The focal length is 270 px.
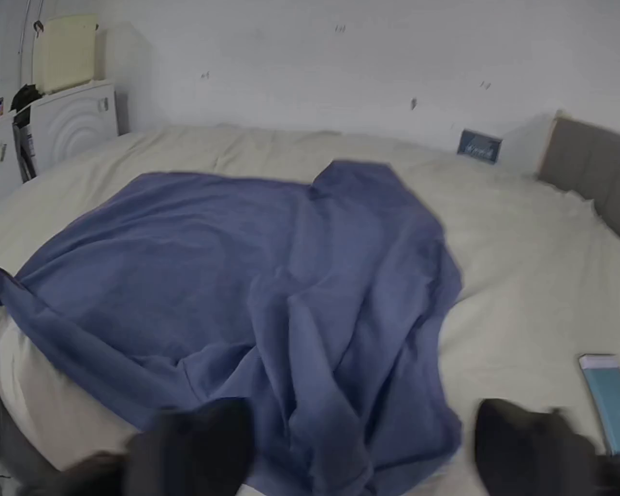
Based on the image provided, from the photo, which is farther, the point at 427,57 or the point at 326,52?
the point at 326,52

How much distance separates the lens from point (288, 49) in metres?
0.996

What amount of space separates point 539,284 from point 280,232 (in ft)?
1.150

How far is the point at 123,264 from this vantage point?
30.4 centimetres

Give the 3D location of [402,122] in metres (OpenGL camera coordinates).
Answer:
(0.359, 0.527, -1.020)

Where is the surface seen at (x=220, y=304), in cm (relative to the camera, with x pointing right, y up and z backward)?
(-9.0, -5.4, -26.1)

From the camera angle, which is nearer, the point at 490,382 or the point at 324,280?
the point at 490,382

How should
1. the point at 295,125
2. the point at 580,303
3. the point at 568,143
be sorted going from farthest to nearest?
1. the point at 295,125
2. the point at 568,143
3. the point at 580,303

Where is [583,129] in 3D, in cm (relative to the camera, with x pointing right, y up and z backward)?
(84.4, 42.6, -52.6)

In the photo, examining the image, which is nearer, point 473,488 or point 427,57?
point 473,488

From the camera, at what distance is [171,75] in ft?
3.897

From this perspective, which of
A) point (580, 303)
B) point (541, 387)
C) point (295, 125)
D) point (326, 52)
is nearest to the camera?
point (541, 387)

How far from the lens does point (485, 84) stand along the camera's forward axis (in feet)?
2.693

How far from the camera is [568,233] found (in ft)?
1.238

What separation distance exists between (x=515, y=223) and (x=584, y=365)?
307mm

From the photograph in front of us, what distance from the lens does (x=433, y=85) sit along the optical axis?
901 mm

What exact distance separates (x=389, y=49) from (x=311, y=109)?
408 millimetres

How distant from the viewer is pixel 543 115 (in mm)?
769

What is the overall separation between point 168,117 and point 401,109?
3.944ft

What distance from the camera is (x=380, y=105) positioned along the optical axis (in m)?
1.013

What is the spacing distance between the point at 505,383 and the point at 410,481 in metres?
0.127

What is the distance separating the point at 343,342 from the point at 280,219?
0.220m

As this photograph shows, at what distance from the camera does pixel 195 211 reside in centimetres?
40.3
